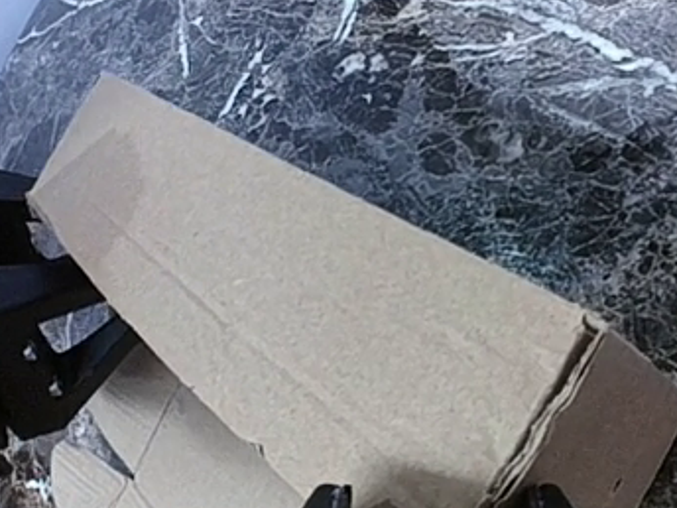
Tell me which of the surface at 221,453 and the surface at 613,304 sits nearer to the lens. Return JSON. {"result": "surface at 613,304"}
Under 520 mm from the camera, the surface at 406,79? Return JSON. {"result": true}
Is the camera closer to the surface at 221,355 than to the surface at 50,349? Return JSON. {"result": true}
does the camera sit more than 400 mm from the surface at 30,6
Return JSON. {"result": true}
